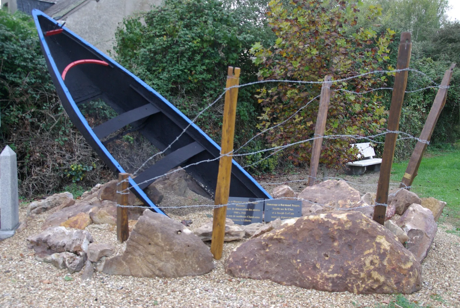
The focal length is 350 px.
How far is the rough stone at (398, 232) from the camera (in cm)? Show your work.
Endpoints: (386, 220), (406, 241)
Actual span ≈ 26.5 cm
Apparent span = √((406 − 386)² + (241 − 220)²) = 29 px
Distance from the camera = focal length × actual span ÷ apparent span = 350 × 26.5 ÷ 29 = 319.8 cm
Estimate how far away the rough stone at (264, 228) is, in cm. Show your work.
Endpoints: (251, 237), (281, 221)
Actual span ≈ 31.9 cm
Apparent span = √((281 − 251)² + (237 − 221)²) = 34 px
Distance from the camera = focal length × actual span ÷ apparent span = 350 × 31.9 ÷ 34 = 328.4 cm
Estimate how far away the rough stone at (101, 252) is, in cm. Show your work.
Endpoints: (87, 251), (114, 251)
Actual span ≈ 23.1 cm
Apparent span = 114 − 87 = 27 px
Distance from the camera = focal length × actual span ÷ apparent span = 350 × 23.1 ÷ 27 = 299.4 cm
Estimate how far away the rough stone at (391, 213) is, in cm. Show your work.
Endpoints: (391, 204), (389, 219)
Actual span ≈ 16.9 cm
Apparent span = √((391 − 389)² + (219 − 204)²) = 15 px
Distance from the camera = focal length × actual span ÷ apparent span = 350 × 16.9 ÷ 15 = 394.3 cm
